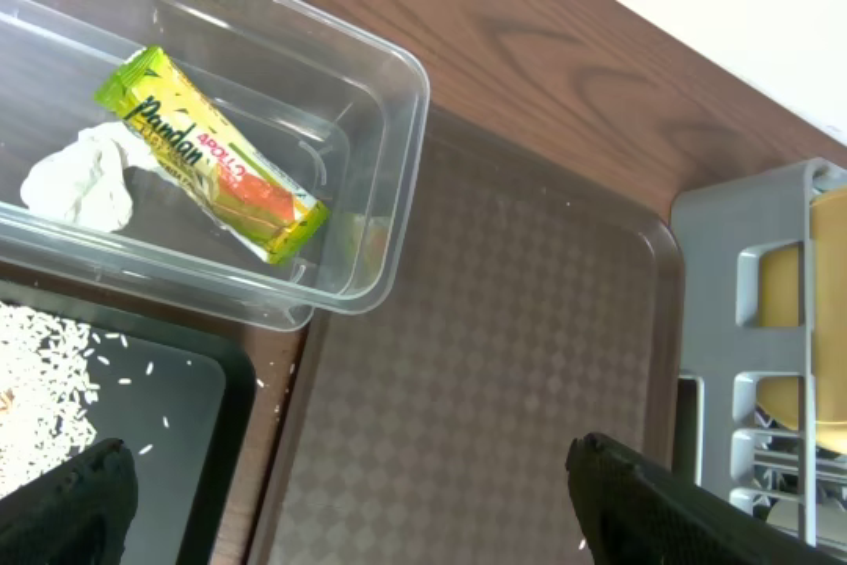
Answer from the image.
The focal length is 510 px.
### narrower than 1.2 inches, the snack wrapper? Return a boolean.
False

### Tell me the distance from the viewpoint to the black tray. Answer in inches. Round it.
11 inches.

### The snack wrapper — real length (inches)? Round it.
5 inches.

